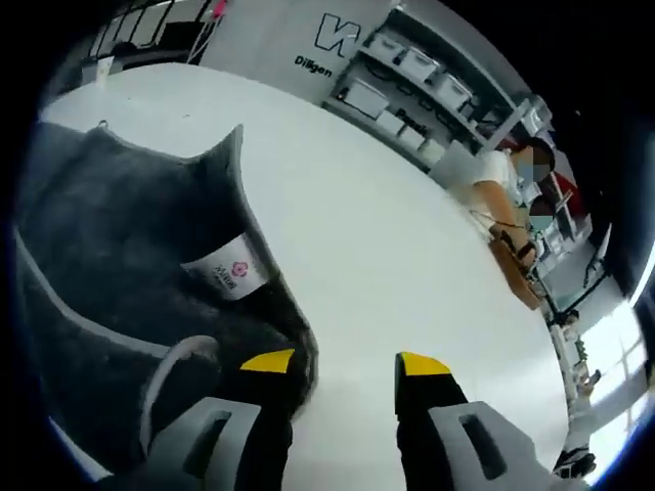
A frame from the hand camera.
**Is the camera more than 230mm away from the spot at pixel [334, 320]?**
No

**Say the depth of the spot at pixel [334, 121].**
About 581mm

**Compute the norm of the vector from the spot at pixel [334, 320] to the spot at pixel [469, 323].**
About 214mm

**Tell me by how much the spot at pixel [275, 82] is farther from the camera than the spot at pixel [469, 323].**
About 1467mm

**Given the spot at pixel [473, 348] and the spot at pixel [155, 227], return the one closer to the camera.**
The spot at pixel [155, 227]

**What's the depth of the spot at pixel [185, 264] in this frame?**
About 106mm

